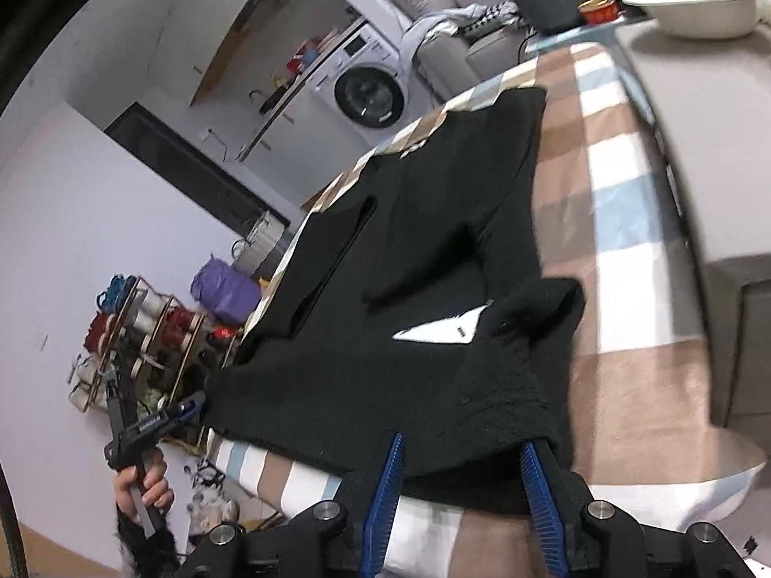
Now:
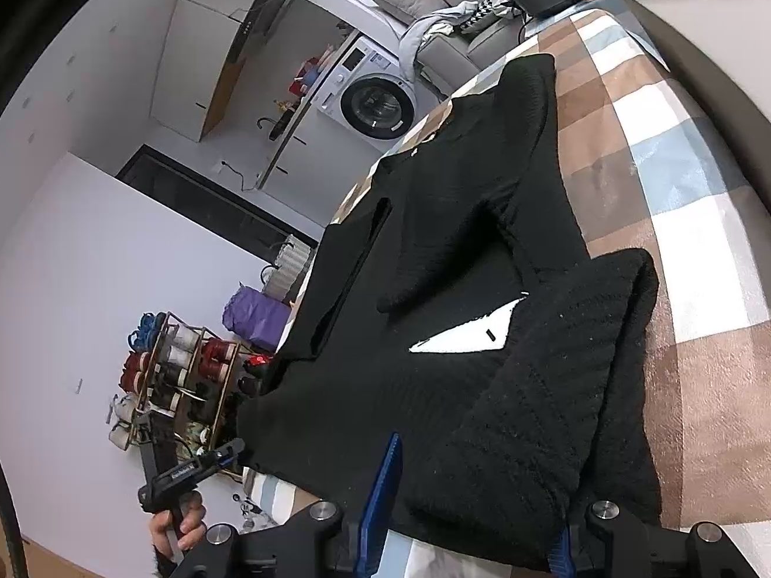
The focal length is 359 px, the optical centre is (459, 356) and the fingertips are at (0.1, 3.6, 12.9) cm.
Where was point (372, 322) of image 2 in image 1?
[354, 310]
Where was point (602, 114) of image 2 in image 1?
[577, 155]
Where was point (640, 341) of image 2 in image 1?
[566, 349]
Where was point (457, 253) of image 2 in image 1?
[436, 260]
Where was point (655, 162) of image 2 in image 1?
[611, 207]
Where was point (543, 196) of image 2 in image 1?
[515, 222]
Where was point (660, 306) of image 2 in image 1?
[591, 324]
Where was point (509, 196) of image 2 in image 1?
[487, 220]
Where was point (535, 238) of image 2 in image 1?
[503, 257]
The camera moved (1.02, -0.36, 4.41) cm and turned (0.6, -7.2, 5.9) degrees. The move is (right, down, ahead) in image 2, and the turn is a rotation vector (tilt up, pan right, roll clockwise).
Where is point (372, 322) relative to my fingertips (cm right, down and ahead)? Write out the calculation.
In image 1: (354, 310)
Lens distortion: too large to triangulate
Estimated depth: about 29.1 cm
Right of the camera: about -7.2 cm
Down from the camera: about -2.8 cm
From the fingertips = (right, down, depth) - fingertips = (-7.2, -2.8, 29.1) - (0.1, 3.6, 12.9) = (-7.3, -6.4, 16.2) cm
Between the fingers? no
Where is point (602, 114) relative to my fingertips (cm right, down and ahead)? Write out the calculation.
In image 1: (577, 155)
Lens distortion: too large to triangulate
Estimated depth: about 19.2 cm
Right of the camera: about 9.9 cm
Down from the camera: about -16.7 cm
From the fingertips = (right, down, depth) - fingertips = (9.9, -16.7, 19.2) - (0.1, 3.6, 12.9) = (9.8, -20.3, 6.3) cm
Between the fingers? no
